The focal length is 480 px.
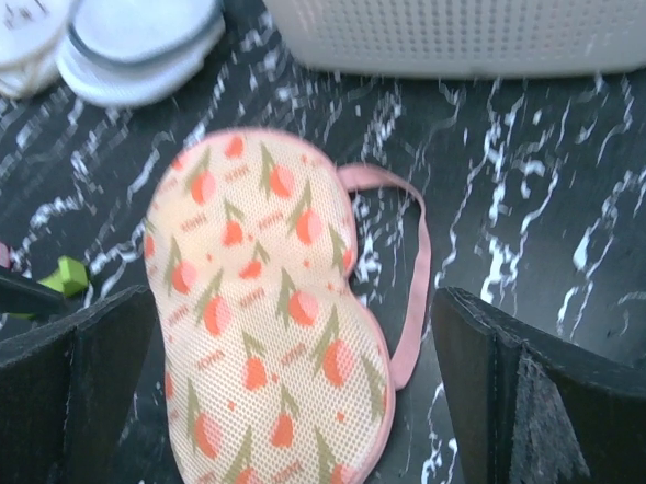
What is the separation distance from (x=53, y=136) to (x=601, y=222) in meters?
0.568

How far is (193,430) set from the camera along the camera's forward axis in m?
0.333

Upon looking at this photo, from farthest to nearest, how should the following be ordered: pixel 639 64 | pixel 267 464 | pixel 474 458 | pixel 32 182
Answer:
pixel 32 182, pixel 639 64, pixel 267 464, pixel 474 458

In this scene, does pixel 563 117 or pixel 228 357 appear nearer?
pixel 228 357

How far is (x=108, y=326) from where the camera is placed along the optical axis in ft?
0.374

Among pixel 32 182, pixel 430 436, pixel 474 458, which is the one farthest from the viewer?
pixel 32 182

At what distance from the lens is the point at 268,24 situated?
518mm

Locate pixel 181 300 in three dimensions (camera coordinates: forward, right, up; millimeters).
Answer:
(368, -110, -45)

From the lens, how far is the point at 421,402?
13.46 inches

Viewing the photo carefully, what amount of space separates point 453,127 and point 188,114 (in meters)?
0.274

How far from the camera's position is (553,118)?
391 millimetres

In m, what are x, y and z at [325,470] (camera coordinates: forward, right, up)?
(0.297, 0.001, -0.143)

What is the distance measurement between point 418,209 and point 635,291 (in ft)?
0.540

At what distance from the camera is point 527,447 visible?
0.087 metres

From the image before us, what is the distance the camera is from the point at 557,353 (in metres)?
0.090

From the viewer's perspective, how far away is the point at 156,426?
389mm

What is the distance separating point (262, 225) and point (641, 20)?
1.024 feet

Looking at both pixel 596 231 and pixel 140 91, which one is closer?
pixel 596 231

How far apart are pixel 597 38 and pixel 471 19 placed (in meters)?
0.094

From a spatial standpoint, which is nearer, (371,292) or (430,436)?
(430,436)

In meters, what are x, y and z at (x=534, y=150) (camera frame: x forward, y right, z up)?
(0.386, 0.172, 0.074)

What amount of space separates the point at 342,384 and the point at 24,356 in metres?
0.245

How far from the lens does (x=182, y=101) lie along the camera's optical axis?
51.1 cm
